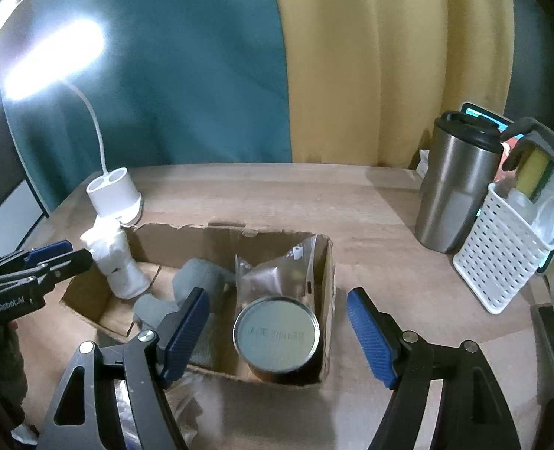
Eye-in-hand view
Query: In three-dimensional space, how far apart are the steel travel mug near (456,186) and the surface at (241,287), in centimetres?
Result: 23.5 centimetres
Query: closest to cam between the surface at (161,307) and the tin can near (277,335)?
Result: The tin can near (277,335)
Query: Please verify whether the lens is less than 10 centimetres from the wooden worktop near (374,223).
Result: Nope
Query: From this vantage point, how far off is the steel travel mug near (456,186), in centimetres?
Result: 17.9 centimetres
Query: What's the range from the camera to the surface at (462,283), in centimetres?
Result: 20.0 centimetres
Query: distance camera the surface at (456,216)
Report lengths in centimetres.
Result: 19.5 centimetres
